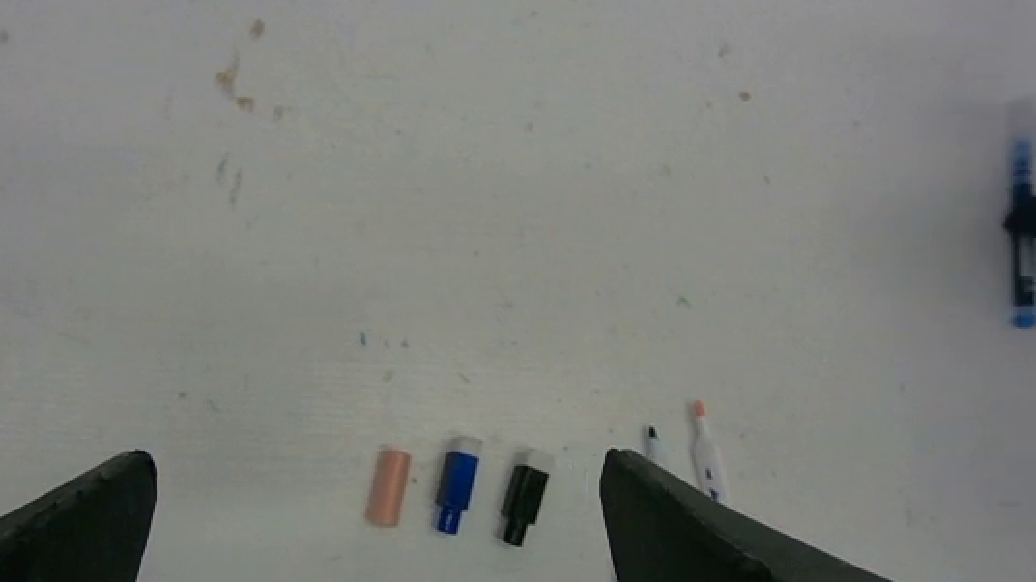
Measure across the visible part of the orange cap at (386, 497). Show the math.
True span ≈ 3.1 cm
Edge pixels: (380, 524), (397, 448)
Span in pixels = √((397 - 380)² + (524 - 448)²) = 78 px
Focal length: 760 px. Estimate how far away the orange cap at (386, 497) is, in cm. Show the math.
Depth = focal length × true span / span in pixels = 760 × 3.1 / 78 = 30.2 cm
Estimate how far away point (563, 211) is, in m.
0.360
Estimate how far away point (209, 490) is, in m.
0.298
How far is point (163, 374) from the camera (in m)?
0.303
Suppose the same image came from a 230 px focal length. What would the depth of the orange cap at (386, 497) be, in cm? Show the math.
Depth = focal length × true span / span in pixels = 230 × 3.1 / 78 = 9.1 cm
